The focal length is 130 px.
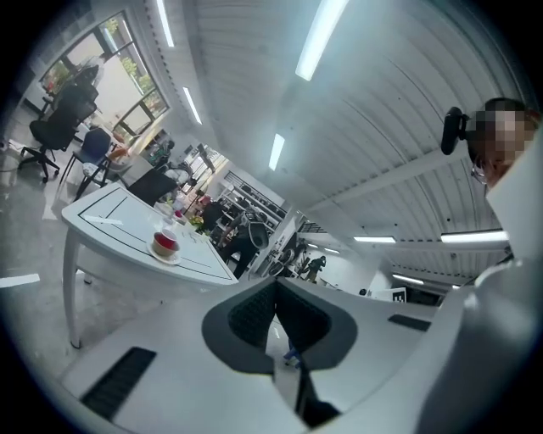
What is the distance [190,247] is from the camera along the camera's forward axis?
2.146 feet

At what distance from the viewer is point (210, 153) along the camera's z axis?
13.793ft

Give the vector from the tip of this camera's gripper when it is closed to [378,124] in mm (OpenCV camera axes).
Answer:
(1308, -1207, 1009)

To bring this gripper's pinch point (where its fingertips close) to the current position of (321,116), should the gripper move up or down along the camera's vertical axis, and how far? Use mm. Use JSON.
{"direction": "up", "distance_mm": 1507}

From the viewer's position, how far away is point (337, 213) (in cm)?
331.7

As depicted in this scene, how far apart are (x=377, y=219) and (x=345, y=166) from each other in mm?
1568

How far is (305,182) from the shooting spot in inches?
124.95

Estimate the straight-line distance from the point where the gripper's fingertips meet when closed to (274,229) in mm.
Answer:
3867

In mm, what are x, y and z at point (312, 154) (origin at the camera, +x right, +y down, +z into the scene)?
(761, -1192, 2279)

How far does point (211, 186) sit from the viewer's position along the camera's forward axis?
4.064m

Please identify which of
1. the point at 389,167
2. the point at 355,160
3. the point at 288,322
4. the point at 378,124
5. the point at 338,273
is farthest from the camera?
the point at 338,273

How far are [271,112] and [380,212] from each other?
9.621 ft

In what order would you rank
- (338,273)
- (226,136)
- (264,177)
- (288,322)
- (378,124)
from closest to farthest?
(288,322)
(378,124)
(226,136)
(264,177)
(338,273)

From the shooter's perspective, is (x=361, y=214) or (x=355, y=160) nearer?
(x=355, y=160)

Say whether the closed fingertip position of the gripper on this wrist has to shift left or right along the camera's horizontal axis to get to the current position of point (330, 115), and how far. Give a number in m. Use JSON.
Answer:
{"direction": "right", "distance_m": 0.791}

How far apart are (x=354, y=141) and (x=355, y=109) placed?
0.474 meters

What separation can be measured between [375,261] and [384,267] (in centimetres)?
52.2

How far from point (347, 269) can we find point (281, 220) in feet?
11.185

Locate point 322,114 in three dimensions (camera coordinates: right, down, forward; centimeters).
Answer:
(70.8, -145.1, 148.2)

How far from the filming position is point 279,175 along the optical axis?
350.9 centimetres

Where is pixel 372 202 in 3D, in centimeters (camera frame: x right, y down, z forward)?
(201.1, -29.1, 223.2)

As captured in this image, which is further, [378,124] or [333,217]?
[333,217]

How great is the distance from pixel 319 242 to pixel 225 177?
455.1cm

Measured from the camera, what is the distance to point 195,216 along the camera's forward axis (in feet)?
2.757

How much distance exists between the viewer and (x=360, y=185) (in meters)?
2.137

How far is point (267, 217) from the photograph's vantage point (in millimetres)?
3975
